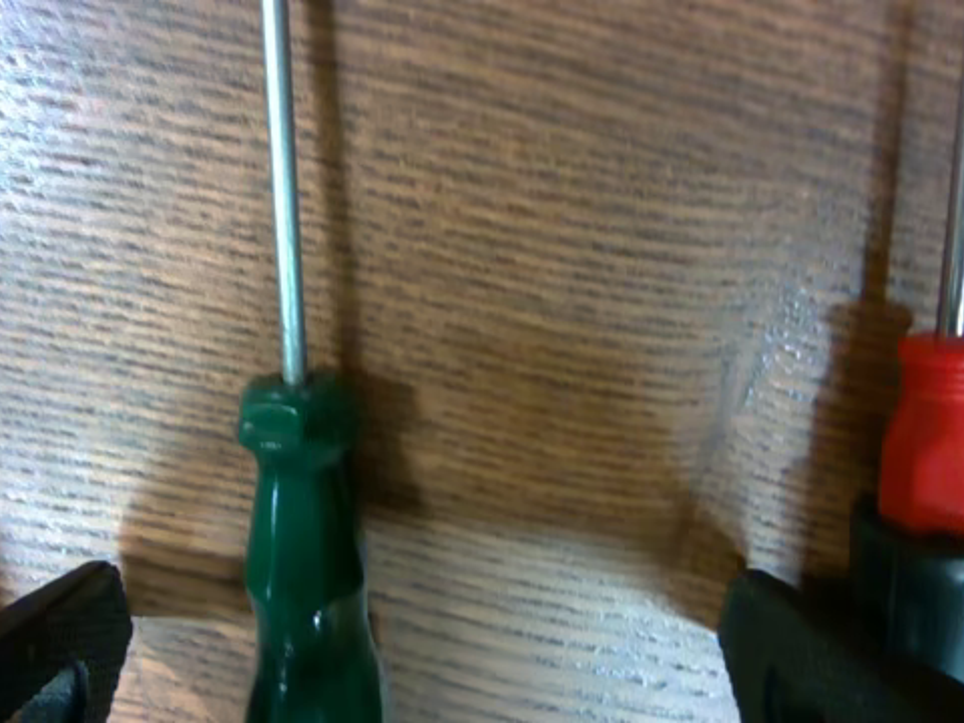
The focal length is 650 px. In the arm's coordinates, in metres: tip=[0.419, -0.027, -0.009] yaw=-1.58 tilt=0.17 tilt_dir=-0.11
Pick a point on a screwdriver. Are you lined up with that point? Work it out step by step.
Screwdriver: at (318, 683)
Where the gripper would land: (424, 585)
Offset right in the picture ≈ -0.014 m
Offset up in the picture ≈ -0.004 m
Picture right, in the arm's axes = (cos(yaw), sin(yaw)) = (cos(-1.58), sin(-1.58)) = (-0.009, -1.000)
Picture up, in the arm's axes = (-sin(yaw), cos(yaw)) = (1.000, -0.009)
Move = offset right × picture right + offset up × picture up = -0.014 × (-0.009, -1.000) + (-0.004) × (1.000, -0.009) = (-0.004, 0.014) m
New position = tip + move = (0.419, -0.027) + (-0.004, 0.014) = (0.415, -0.013) m
Distance to move = √((-0.004)² + 0.014²) = 0.015 m
Lined up (within 0.02 m)? 0.015 < 0.02, so yes
